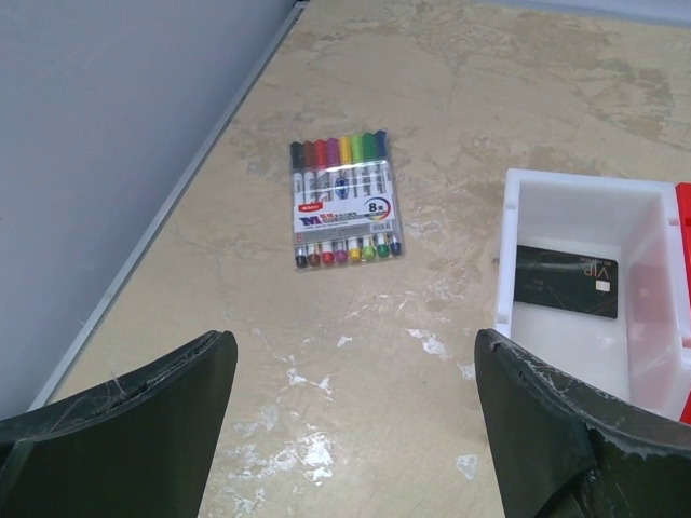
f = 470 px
Q1. Seen through the back of a slide of this image, which side holds the black card at (x=566, y=281), left or right?
A1. left

Q2. Would a gripper entering from the left border of the photo reach the white bin at (x=594, y=216) sooner than one entering from the right border?
A2. no

